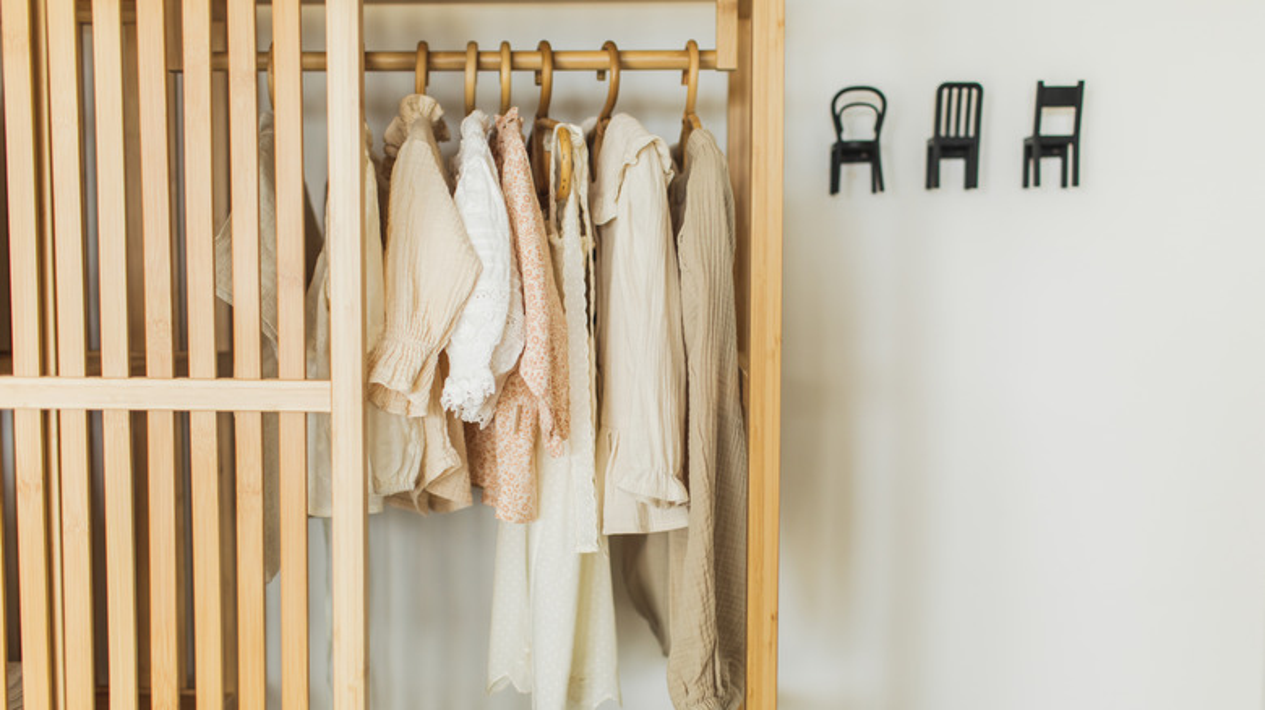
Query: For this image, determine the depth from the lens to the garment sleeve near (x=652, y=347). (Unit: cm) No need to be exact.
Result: 97cm
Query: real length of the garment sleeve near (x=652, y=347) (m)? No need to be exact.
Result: 0.32m
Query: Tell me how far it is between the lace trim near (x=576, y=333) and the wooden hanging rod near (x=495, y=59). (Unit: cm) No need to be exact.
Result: 28cm
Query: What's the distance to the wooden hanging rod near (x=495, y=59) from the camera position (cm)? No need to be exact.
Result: 103cm
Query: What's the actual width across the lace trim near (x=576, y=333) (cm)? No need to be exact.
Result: 2cm
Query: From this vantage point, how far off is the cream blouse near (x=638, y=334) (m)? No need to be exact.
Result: 0.97m
